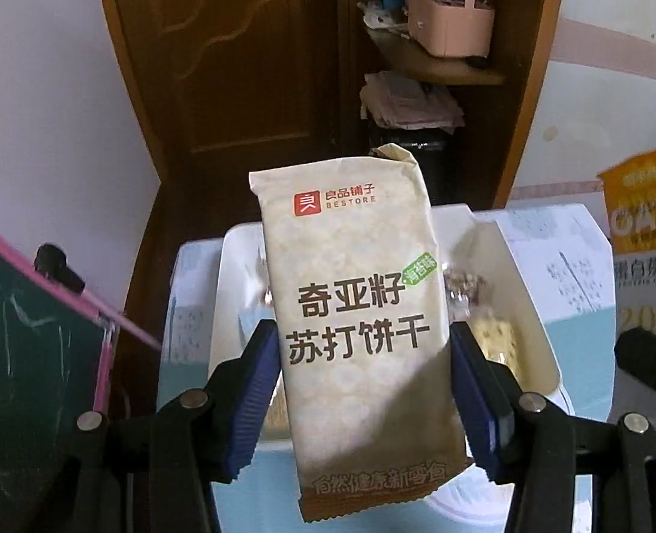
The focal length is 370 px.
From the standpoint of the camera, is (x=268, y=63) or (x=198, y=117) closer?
(x=268, y=63)

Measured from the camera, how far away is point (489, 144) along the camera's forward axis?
92.4cm

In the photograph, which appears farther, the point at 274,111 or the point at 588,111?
the point at 274,111

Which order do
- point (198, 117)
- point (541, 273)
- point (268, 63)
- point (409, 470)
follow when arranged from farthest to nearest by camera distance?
point (198, 117)
point (268, 63)
point (541, 273)
point (409, 470)

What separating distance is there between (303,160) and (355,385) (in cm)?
155.2

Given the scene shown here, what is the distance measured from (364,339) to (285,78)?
4.536ft

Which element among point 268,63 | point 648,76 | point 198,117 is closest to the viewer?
point 648,76

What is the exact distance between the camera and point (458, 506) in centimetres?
28.5

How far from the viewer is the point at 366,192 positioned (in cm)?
11.7

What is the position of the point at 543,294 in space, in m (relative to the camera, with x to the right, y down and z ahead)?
(0.277, 0.041, 0.420)

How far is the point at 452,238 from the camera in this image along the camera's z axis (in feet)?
1.460

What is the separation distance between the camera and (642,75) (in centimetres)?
64.6

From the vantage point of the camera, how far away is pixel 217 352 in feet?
1.079

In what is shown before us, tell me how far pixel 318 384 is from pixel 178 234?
4.840ft

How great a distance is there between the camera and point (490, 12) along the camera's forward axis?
67.9 cm

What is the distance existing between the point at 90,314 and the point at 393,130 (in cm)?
97.2

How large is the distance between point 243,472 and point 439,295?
0.319m

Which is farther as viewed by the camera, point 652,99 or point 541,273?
point 652,99

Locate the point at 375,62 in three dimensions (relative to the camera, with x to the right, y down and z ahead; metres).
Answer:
(0.165, -0.754, 1.213)

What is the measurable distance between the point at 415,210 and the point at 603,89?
101.6cm

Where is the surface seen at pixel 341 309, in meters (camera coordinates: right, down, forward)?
(0.004, 0.013, 0.111)

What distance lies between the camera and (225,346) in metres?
0.350

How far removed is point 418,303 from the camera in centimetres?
10.9
